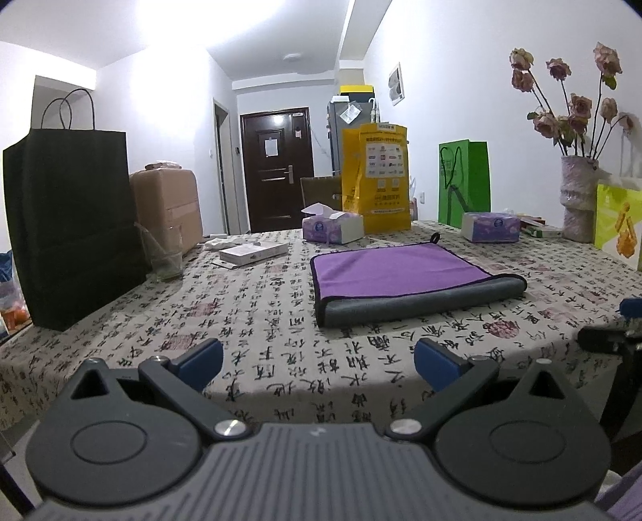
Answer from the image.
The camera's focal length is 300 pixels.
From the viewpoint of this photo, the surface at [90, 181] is 393 mm away.
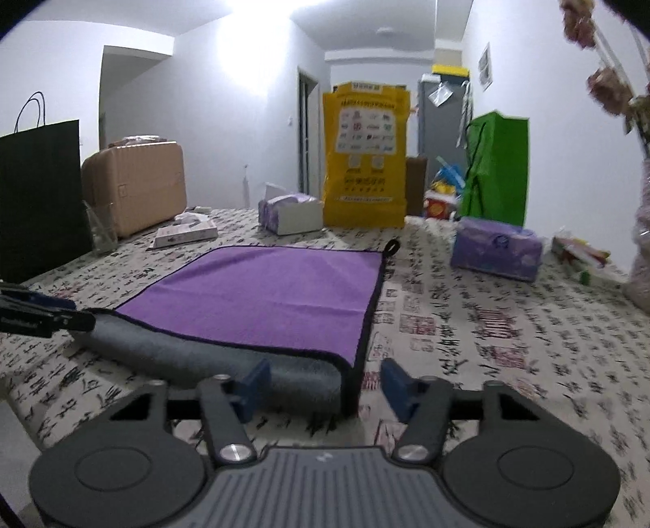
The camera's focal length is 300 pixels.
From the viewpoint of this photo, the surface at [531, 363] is 212 mm away.
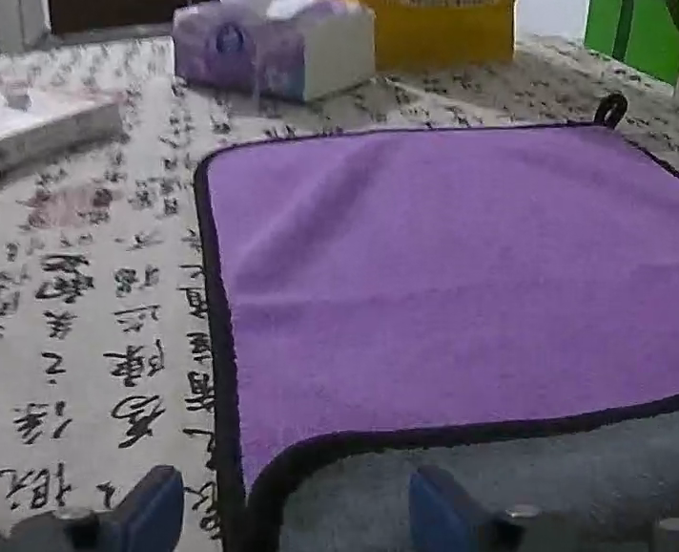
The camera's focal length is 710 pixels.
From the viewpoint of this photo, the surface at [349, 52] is 527 mm away.
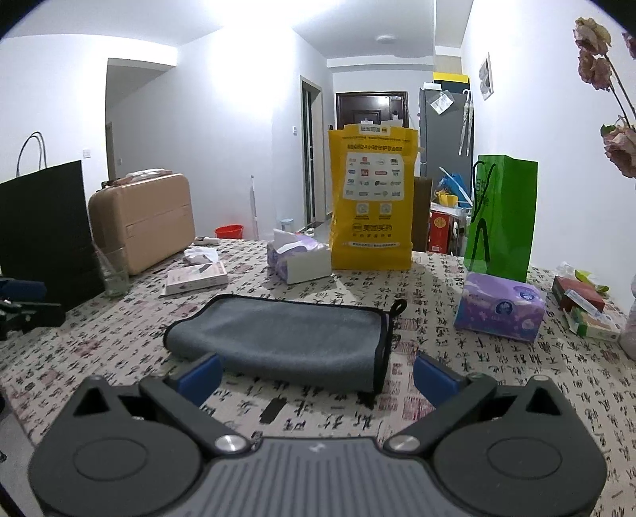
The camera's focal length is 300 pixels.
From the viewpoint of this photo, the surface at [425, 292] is 527 mm away.
